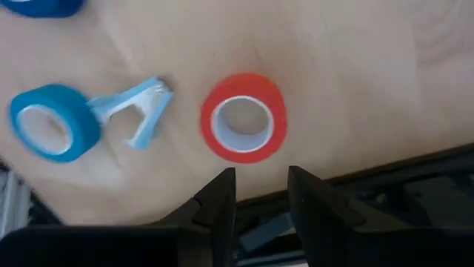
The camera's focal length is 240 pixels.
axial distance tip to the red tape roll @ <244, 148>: 6.5 centimetres
